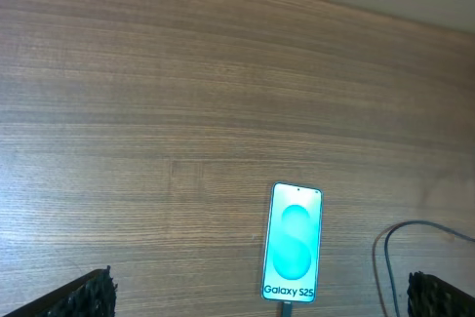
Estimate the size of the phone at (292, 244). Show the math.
True size ≈ 14.4 cm
Edge pixels: (288, 301), (297, 186)
Size in pixels = √((297 − 288)² + (301 − 186)²) = 115 px
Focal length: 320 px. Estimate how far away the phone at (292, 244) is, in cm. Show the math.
Distance = focal length × true size ÷ size in pixels = 320 × 14.4 ÷ 115 = 40.1 cm
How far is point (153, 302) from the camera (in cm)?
35.0
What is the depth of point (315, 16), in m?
0.50
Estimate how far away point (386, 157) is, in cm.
48.2
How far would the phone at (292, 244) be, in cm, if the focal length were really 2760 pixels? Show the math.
Distance = focal length × true size ÷ size in pixels = 2760 × 14.4 ÷ 115 = 345.6 cm
